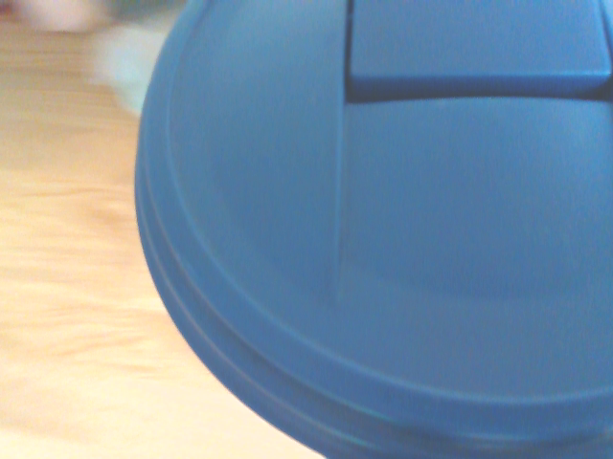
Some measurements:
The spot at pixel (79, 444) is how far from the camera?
41 centimeters
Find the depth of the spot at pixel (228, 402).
42 centimeters
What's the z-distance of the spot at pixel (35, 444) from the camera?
41 centimeters
